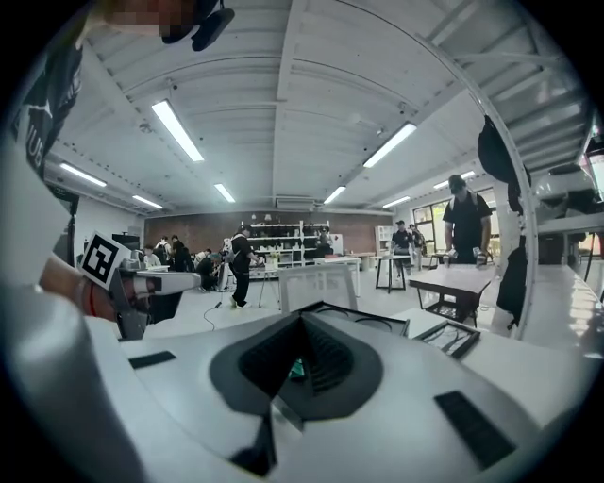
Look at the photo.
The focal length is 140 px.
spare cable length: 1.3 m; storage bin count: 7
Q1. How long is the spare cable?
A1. 1.3 m

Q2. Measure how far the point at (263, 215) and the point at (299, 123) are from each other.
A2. 3.41 metres

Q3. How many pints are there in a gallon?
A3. 8 pints

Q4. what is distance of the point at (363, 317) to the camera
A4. 0.30 metres

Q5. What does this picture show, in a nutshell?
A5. It shows a wide fisheye view from a gripper-mounted camera looking out over a busy indoor workspace.

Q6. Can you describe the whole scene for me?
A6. This is a fisheye view of a bright, workshop-like room with a white ceiling, long strip lights and a brownish back wall lined with shelves. Several people are standing or gathered around the room, and there are tables on the right. In the foreground are pale gripper parts with a dark, ribbed piece in the middle.

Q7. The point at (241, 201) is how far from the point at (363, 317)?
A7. 5.22 metres

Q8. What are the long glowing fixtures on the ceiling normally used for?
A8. They are used to light up the room.

